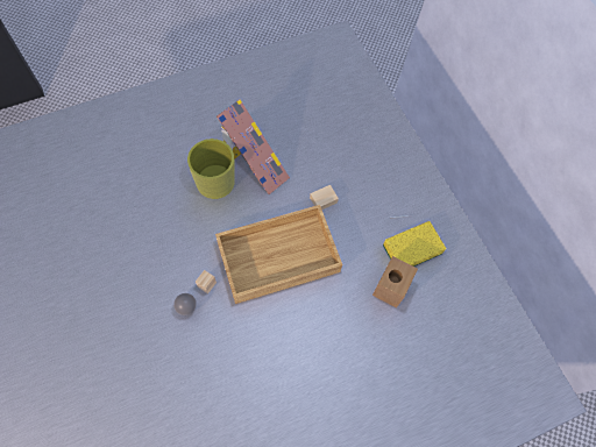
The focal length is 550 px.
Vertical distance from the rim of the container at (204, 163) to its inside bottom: 0.09 m
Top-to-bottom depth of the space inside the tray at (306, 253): 0.04 m
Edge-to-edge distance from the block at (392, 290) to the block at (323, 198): 0.18 m
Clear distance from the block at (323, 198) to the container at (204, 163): 0.16 m
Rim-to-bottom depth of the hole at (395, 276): 0.03 m
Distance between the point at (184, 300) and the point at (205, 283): 0.05 m
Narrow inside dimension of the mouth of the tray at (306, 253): 0.13 m
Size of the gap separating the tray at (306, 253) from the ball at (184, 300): 0.07 m
